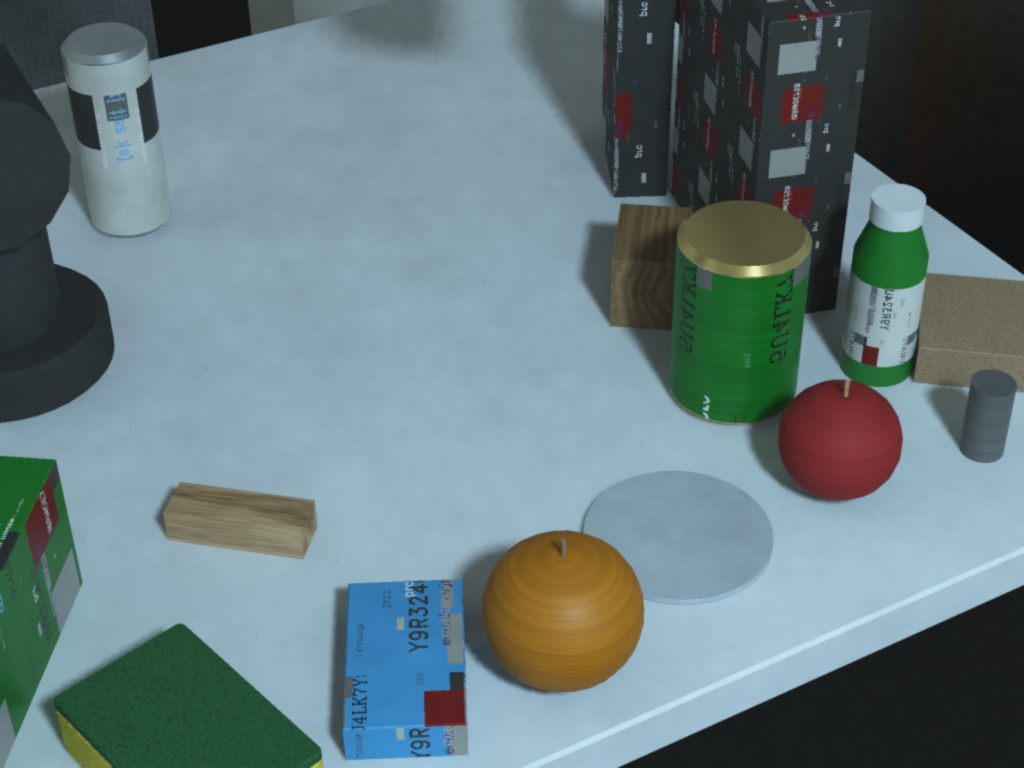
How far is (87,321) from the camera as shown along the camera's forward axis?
1064mm

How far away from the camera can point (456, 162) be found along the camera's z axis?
1.268m

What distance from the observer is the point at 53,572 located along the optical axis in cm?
89.5

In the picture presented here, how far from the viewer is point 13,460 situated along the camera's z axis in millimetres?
887

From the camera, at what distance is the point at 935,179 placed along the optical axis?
7.354ft

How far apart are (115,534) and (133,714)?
6.62 inches

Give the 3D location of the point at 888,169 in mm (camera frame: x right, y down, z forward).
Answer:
(461, -262, 2217)

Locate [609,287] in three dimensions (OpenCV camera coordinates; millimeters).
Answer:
(62, -61, 1146)

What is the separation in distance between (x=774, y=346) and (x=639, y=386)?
9.8 centimetres

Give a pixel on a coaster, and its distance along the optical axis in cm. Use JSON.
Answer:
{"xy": [684, 535], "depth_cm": 95.9}

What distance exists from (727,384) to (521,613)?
236mm

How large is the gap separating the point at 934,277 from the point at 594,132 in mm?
301

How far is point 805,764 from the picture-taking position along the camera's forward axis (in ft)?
6.736

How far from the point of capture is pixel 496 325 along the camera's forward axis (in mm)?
1116

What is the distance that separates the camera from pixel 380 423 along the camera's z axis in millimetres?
1042

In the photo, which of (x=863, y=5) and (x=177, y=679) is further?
(x=863, y=5)

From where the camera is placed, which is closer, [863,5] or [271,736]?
[271,736]

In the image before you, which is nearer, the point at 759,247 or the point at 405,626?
the point at 405,626
